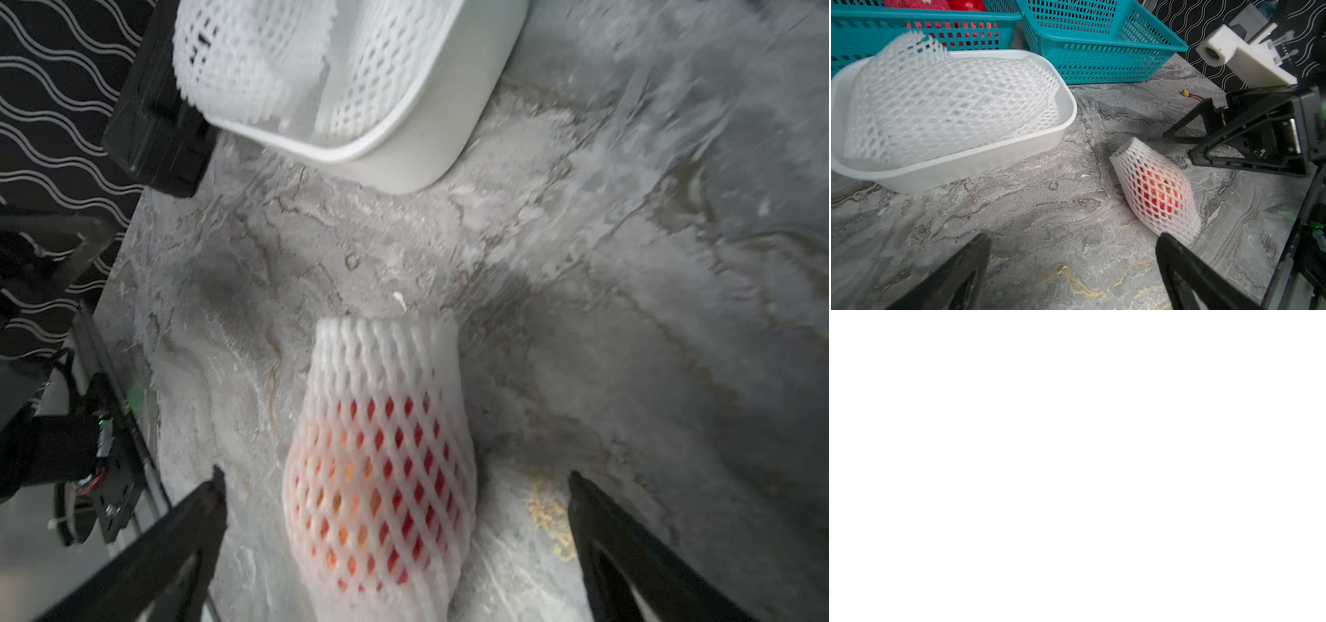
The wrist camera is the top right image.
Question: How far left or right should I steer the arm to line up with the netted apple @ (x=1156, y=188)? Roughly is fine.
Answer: 10 centimetres right

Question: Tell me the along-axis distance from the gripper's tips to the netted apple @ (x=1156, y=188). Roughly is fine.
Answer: about 10 centimetres

